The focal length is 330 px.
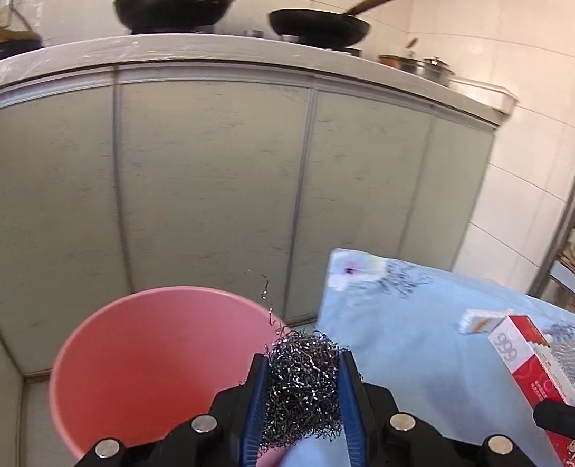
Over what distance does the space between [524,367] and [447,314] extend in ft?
0.68

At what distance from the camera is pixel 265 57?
0.57 m

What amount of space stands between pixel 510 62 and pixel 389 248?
85.9 cm

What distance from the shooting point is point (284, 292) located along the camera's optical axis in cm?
87.8

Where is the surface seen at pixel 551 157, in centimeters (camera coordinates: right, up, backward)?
(86.4, 29.4, -80.2)

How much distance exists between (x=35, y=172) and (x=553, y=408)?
0.75m

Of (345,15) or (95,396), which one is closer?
(95,396)

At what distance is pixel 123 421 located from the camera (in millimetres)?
283

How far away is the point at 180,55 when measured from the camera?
1.630 feet

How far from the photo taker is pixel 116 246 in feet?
2.00

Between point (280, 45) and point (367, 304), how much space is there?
511mm

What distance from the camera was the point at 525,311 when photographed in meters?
0.36

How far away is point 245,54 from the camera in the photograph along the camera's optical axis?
54.7cm

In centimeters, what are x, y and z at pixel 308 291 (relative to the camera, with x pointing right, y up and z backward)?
(6.1, -16.5, -92.2)

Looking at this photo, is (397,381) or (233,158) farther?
(233,158)

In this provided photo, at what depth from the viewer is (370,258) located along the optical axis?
429 mm

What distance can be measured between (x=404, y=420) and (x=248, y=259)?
0.72 meters

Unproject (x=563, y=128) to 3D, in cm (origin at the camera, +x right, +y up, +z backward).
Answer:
(88.1, 39.0, -74.0)

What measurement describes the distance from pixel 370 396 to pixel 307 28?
94.8 cm

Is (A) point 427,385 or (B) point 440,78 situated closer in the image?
(A) point 427,385

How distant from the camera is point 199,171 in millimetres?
629

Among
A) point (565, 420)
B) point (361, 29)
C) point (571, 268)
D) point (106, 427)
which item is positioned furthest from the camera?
point (361, 29)

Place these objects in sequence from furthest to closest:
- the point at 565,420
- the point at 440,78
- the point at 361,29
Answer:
the point at 440,78, the point at 361,29, the point at 565,420
